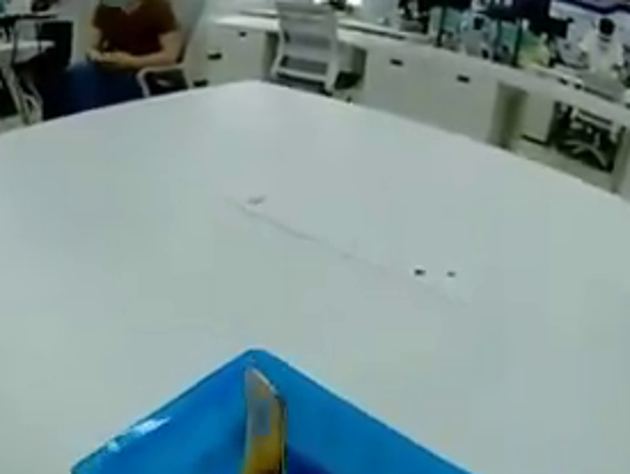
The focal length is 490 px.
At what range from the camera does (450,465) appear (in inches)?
7.77

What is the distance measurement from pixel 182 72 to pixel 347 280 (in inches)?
74.99

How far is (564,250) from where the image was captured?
0.54 meters

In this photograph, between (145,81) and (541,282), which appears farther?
(145,81)

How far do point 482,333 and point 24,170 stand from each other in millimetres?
564

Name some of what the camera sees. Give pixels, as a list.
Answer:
- tweezers [257, 456]

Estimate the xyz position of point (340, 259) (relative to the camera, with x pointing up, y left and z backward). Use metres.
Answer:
(-0.021, -0.024, -0.450)

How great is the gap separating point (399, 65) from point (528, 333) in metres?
2.31

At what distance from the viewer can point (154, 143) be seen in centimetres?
67.4

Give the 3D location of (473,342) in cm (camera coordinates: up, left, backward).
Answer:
(-8.3, -12.8, -36.8)

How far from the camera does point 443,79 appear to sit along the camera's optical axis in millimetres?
2344

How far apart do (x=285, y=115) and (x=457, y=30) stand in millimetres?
4044

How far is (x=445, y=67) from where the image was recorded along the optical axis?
2.32m

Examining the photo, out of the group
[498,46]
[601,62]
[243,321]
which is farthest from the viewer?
[498,46]

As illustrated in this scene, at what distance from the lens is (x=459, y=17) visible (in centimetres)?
415.3

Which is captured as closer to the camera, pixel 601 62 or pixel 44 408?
pixel 44 408

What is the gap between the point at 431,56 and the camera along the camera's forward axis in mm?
2352

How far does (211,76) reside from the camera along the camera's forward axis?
3.12 m
